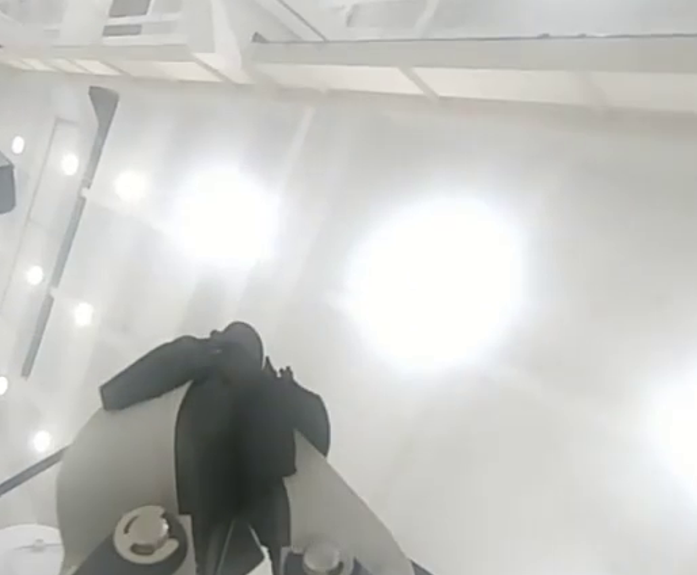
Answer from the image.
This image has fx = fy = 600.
what is distance between point column 656, row 139 and point column 544, row 111
Report lengths in feet.
Answer: 1.5
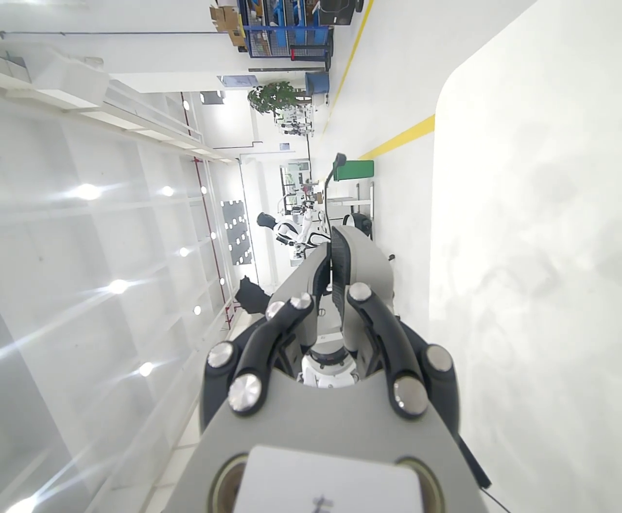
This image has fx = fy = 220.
what is distance between point column 544, row 123 and point column 164, row 365
Report lengths in feet.
Answer: 21.8
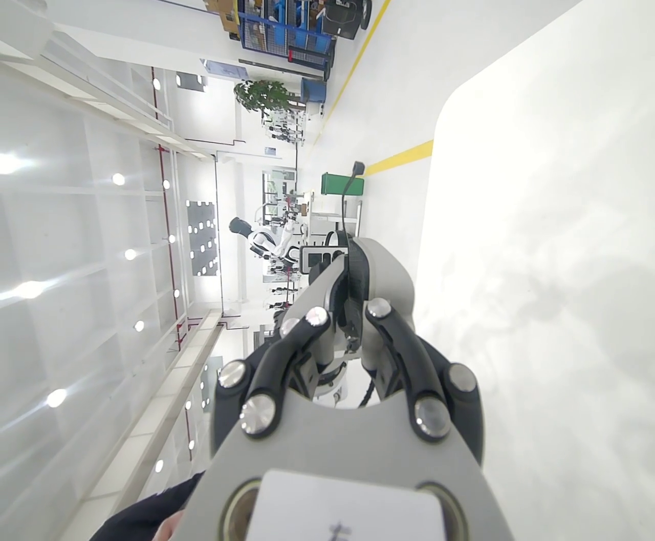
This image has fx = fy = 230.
what is distance between point column 569, row 329 and point column 260, row 264
Report lengths in feet.
Answer: 24.3
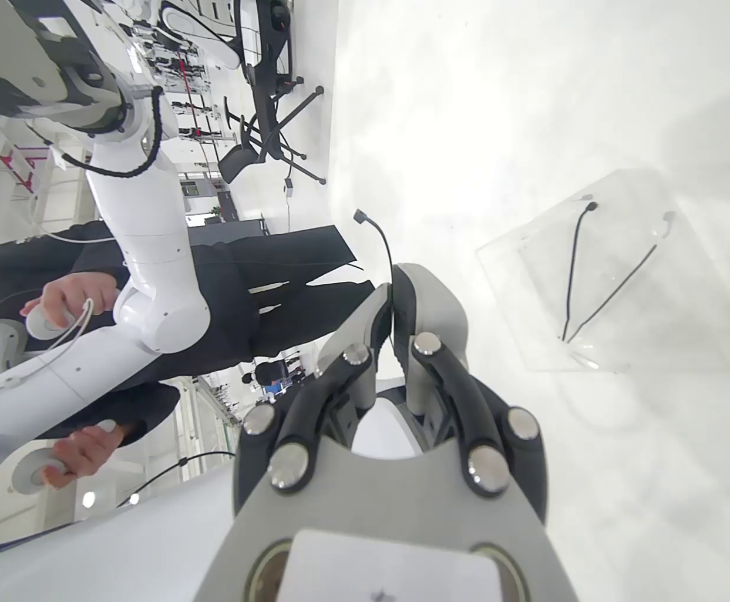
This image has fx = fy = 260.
what is distance between point column 248, row 41 and point column 291, row 66
Report lengths in feet.
Answer: 1.1
